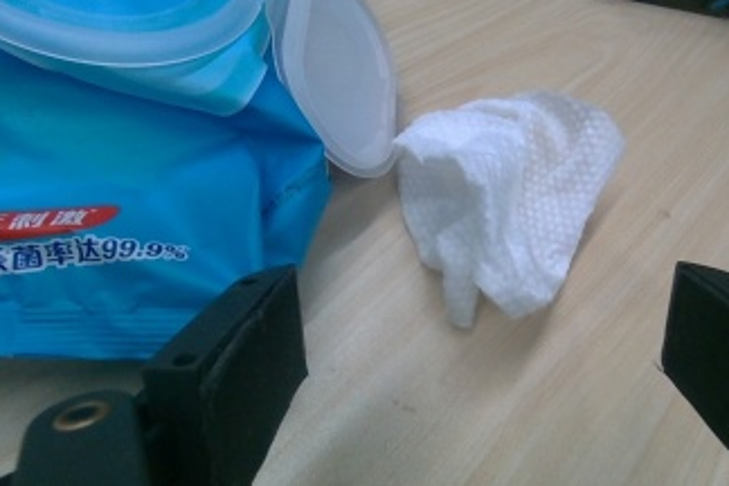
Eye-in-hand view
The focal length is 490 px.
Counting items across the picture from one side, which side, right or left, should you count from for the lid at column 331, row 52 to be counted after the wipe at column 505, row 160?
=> Right
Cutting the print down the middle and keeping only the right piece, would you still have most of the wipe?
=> Yes
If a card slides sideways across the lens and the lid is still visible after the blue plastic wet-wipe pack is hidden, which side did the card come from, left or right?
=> Left
